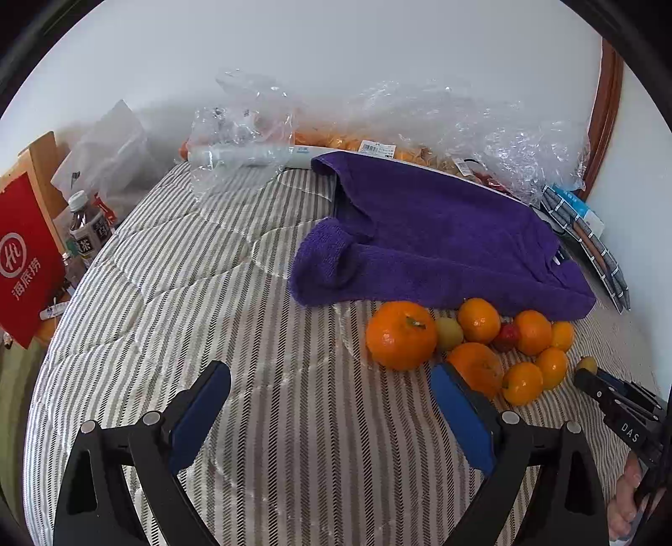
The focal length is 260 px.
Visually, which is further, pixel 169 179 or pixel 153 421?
pixel 169 179

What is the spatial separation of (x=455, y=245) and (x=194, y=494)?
30.0 centimetres

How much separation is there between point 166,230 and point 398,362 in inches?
9.49

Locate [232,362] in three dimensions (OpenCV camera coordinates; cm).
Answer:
(-6.0, 4.3, 14.3)

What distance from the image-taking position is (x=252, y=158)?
0.271 m

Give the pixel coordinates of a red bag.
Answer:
(24, 261)

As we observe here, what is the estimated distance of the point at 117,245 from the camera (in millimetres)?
199

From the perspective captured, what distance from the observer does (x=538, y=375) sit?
0.130 metres

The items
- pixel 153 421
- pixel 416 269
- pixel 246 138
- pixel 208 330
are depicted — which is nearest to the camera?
pixel 153 421

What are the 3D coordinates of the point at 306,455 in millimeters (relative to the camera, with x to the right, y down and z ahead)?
(-13, 84, 112)

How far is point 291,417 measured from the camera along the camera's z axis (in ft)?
0.416

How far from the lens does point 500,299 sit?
184mm

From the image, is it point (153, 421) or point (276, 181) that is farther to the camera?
point (276, 181)

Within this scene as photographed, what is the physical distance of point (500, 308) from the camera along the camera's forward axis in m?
0.189

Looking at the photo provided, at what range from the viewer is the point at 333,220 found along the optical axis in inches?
7.03

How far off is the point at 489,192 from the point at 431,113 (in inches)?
7.64

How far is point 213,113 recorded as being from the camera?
26.0 centimetres

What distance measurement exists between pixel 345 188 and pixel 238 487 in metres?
0.264
